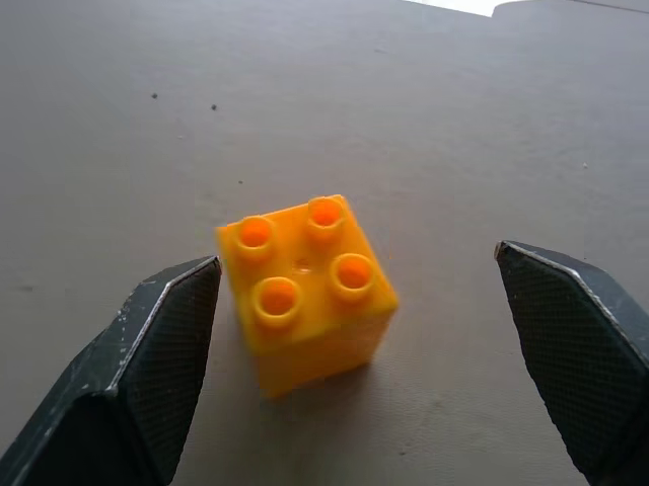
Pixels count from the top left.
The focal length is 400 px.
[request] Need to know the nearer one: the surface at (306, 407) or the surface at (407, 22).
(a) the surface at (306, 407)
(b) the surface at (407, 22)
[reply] (a) the surface at (306, 407)
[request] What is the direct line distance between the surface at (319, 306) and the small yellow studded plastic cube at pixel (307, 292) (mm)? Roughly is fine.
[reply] 4 millimeters
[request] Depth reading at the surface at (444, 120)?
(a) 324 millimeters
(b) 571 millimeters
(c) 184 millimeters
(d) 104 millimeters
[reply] (c) 184 millimeters
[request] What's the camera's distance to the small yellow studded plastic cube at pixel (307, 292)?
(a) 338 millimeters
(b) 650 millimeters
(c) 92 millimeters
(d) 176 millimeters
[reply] (c) 92 millimeters
